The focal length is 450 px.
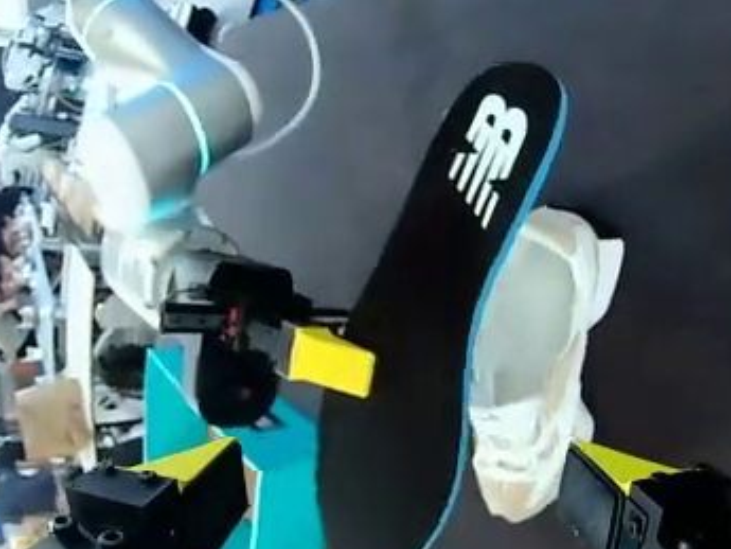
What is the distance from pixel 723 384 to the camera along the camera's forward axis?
0.921 feet

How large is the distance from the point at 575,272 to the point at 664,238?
0.111m

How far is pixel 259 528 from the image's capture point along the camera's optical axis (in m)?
0.484

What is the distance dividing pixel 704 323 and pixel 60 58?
578.6 centimetres

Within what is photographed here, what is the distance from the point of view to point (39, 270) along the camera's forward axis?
3068mm

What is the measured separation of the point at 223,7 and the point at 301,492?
3.079 metres

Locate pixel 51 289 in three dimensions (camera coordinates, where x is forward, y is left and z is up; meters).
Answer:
(2.589, 2.212, -0.097)

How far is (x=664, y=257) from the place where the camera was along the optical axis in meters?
0.326

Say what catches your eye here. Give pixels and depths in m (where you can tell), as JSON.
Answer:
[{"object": "insole", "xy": [443, 333], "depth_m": 0.177}, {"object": "shoe", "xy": [549, 355]}]

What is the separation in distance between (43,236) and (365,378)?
4.535 m

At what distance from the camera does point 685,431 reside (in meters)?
0.300

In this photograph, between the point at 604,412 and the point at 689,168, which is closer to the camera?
the point at 689,168

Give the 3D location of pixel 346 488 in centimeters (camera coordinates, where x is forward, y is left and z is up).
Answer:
(20.9, 1.1, -10.8)

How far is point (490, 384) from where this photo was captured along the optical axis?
35.0 centimetres

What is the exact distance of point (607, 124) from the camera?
0.363m

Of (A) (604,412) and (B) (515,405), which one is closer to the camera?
(B) (515,405)

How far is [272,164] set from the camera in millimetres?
711

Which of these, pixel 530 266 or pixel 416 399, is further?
pixel 530 266
